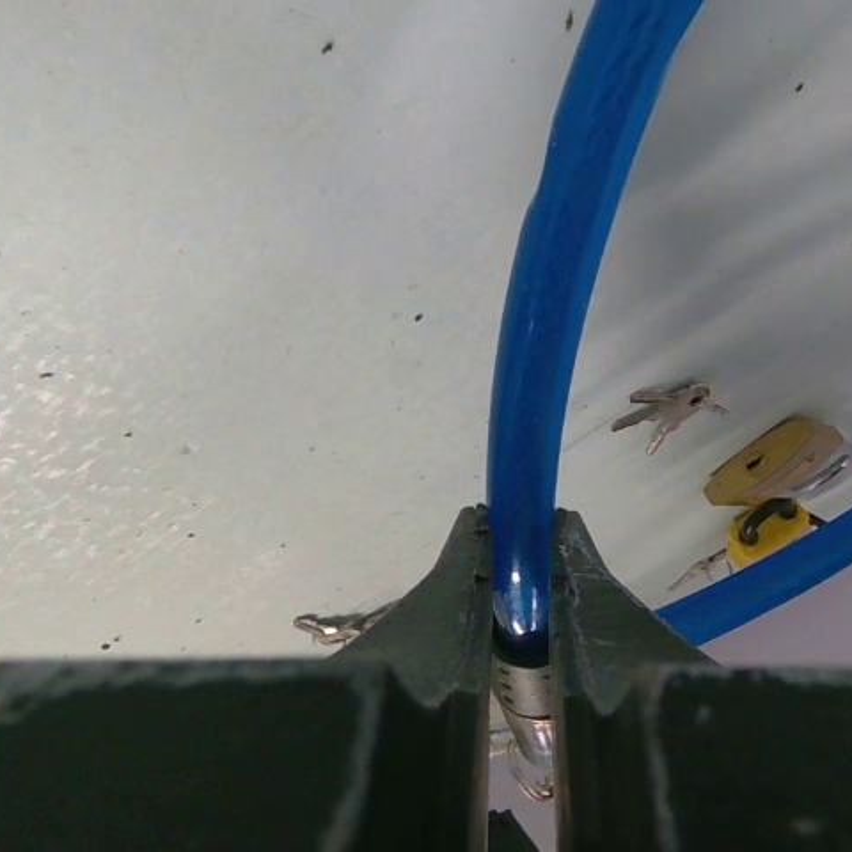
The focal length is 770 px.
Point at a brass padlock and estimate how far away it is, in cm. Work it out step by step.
Position in the image: (794, 457)
Opposite edges: (722, 505), (836, 429)
Size in the image = sqrt((836 - 722)^2 + (505 - 429)^2) = 137 px
Real size ≈ 6.1 cm
Distance = focal length * real size / size in the image = 770 * 6.1 / 137 = 34.3 cm
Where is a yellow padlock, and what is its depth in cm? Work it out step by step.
Position in the image: (767, 524)
Opposite edges: (726, 550), (803, 508)
Size in the image = sqrt((803 - 726)^2 + (550 - 508)^2) = 88 px
Real size ≈ 4.9 cm
Distance = focal length * real size / size in the image = 770 * 4.9 / 88 = 42.9 cm
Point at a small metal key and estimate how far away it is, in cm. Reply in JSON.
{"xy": [329, 625], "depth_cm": 28.8}
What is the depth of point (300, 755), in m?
0.032
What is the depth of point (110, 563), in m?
0.187
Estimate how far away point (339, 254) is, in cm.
13.5
